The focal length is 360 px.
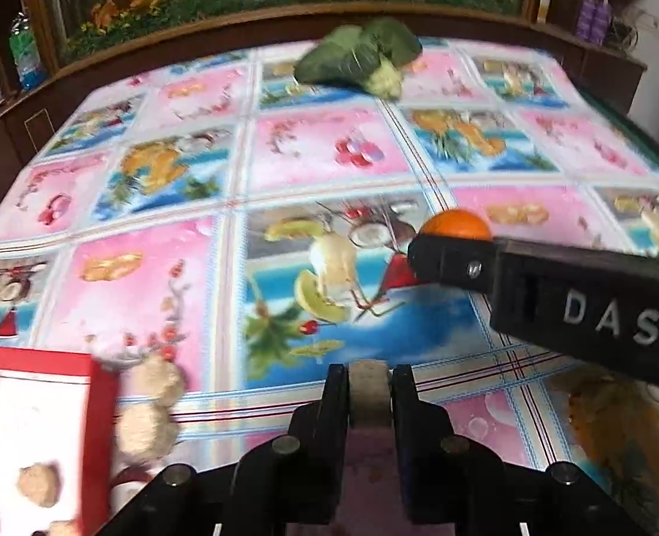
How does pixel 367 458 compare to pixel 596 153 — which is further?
pixel 596 153

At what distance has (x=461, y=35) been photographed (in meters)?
1.01

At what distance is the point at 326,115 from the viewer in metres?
0.34

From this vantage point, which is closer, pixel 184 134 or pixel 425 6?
pixel 184 134

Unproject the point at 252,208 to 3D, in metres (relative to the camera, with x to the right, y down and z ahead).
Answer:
(-0.053, -0.041, 0.245)

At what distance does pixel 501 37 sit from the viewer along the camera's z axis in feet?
3.29

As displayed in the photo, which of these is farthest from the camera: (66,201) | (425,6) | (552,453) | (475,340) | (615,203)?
(425,6)

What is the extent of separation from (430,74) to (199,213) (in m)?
0.34

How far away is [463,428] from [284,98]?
0.36 meters

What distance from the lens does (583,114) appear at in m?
0.37

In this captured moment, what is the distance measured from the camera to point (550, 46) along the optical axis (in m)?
0.98

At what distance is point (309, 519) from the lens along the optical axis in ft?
0.22

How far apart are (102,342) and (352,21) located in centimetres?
117.3

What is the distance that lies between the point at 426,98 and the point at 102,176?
0.35 metres

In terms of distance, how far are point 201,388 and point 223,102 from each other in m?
0.34

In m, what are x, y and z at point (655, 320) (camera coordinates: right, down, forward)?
(0.051, 0.008, 0.040)

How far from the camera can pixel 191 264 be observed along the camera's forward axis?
0.21 m

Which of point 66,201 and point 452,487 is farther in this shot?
point 66,201

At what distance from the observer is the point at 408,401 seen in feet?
0.31

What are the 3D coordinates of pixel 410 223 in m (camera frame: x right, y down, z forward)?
(0.051, -0.029, 0.227)

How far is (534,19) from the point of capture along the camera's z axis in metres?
0.98

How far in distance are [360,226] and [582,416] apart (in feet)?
0.56

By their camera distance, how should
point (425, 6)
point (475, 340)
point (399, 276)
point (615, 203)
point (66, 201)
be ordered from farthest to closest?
point (425, 6), point (66, 201), point (615, 203), point (399, 276), point (475, 340)
